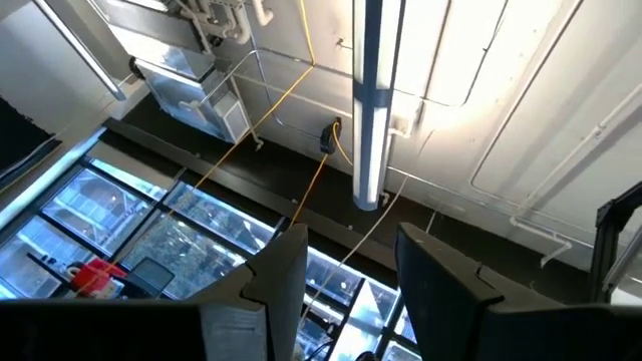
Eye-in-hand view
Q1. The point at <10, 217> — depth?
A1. Around 130.8 inches.

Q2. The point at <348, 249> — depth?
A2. Around 124.2 inches.

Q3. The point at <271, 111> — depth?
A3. Around 122.5 inches.

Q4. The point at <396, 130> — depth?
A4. Around 95.0 inches.

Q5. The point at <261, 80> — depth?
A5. Around 112.3 inches.

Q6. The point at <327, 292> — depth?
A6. Around 121.3 inches.

